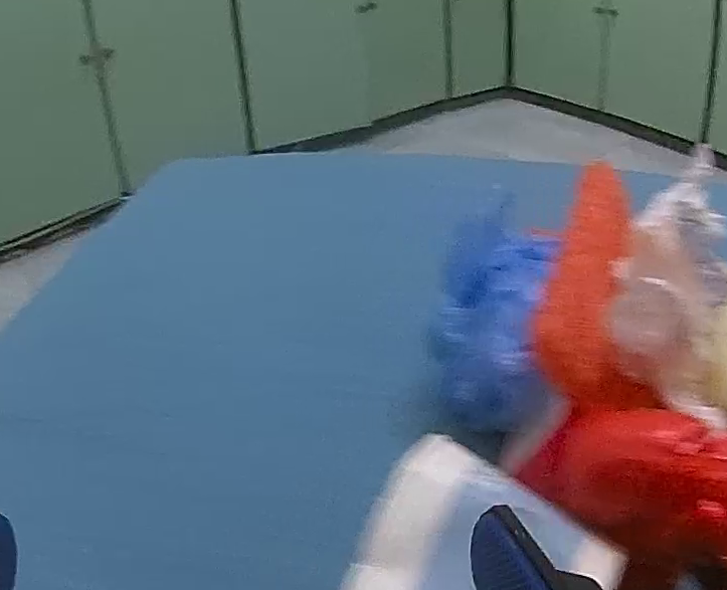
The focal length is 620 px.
blue table in view	Y
range offset the surface at column 49, row 68 behind the surface at column 607, row 334	1.137 m
foreground pick, the surface at column 66, row 2 vs the surface at column 175, row 332	The surface at column 175, row 332
